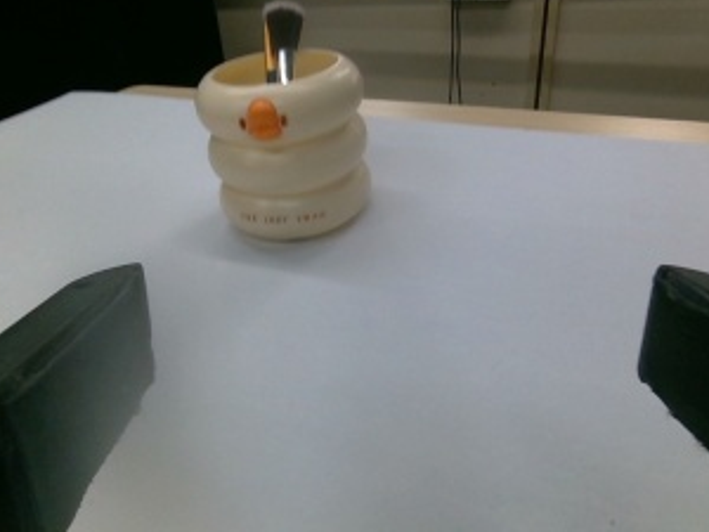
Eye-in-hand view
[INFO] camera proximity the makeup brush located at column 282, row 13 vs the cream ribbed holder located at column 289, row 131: the cream ribbed holder
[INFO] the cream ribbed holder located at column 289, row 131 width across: 0.10 m
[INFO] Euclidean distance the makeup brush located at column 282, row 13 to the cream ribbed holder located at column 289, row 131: 0.10 m
